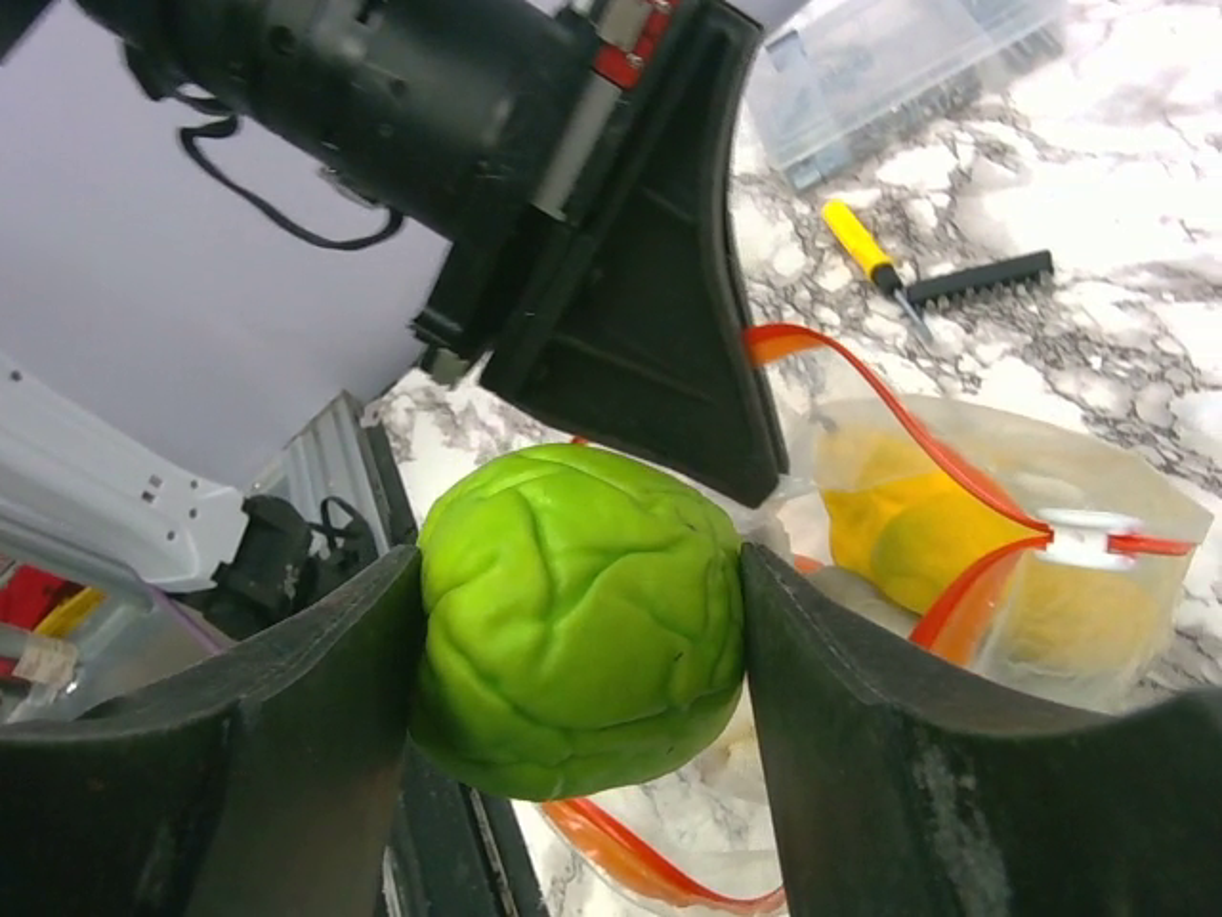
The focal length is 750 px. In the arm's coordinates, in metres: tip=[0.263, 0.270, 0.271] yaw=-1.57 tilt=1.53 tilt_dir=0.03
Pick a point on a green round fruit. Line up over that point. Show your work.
Green round fruit: at (583, 663)
Where the gripper would land: (585, 561)
Gap right in the picture ≈ 0.010 m
Gap up in the picture ≈ -0.030 m
Picture right, in the arm's axes = (cos(yaw), sin(yaw)) = (cos(-1.57), sin(-1.57)) = (0.001, -1.000)
Picture up, in the arm's axes = (-sin(yaw), cos(yaw)) = (1.000, 0.001)
Move = gap right × picture right + gap up × picture up = 0.010 × (0.001, -1.000) + (-0.030) × (1.000, 0.001) = (-0.030, -0.010) m
Target = tip + move = (0.263, 0.270) + (-0.030, -0.010) = (0.233, 0.260) m
Distance to move = √((-0.030)² + (-0.010)²) = 0.032 m
Lined up to begin with (within 0.02 m)? 0.032 ≥ 0.02, so no
